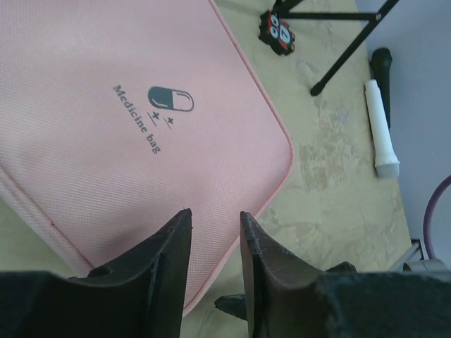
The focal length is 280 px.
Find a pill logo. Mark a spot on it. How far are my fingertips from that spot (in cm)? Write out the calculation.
Where the fingertips would meet: pixel (214, 216), depth: about 14.8 cm
Pill logo: pixel (170, 98), depth: about 21.0 cm
Ahead = object depth - fingertip depth = 21.0 - 14.8 = 6.2 cm
Right of the fingertips: about -3.8 cm
Down from the fingertips: about -8.0 cm
Distance = sqrt(ahead^2 + right^2 + down^2) = sqrt(6.2^2 + (-3.8)^2 + (-8.0)^2) = 10.8 cm
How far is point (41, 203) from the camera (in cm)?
14.8
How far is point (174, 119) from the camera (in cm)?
20.9
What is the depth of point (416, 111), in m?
0.669
